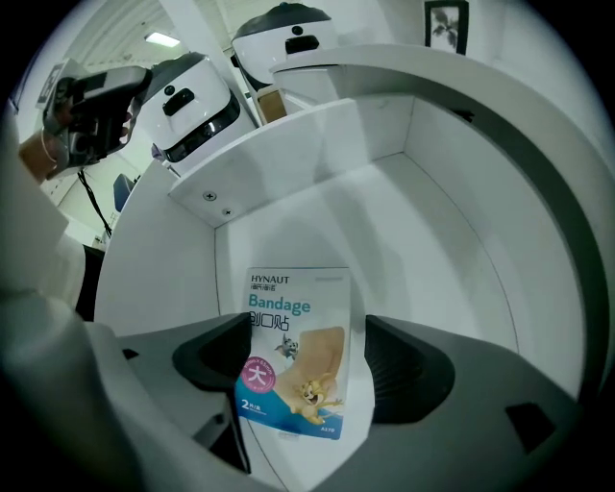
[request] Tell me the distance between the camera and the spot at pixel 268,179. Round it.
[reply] 6 inches.
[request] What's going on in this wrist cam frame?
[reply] A dark two-jaw gripper is positioned around a Hynaut bandage pack in a white, curved-edge bin or tray, with white-and-black robot-like machines in the background.
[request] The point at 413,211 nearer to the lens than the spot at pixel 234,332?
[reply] No.
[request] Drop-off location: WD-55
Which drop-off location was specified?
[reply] The drop-off location is WD-55.
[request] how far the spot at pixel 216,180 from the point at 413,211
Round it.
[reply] 8 inches.
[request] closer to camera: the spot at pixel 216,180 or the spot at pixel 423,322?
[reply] The spot at pixel 423,322.
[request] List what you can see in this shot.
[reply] A bandage pack, gripper jaws, a white bin or tray, two white-and-black machines, a dark handheld device on the left and a framed picture on the wall.
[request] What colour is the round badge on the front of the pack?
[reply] The round badge is pink.
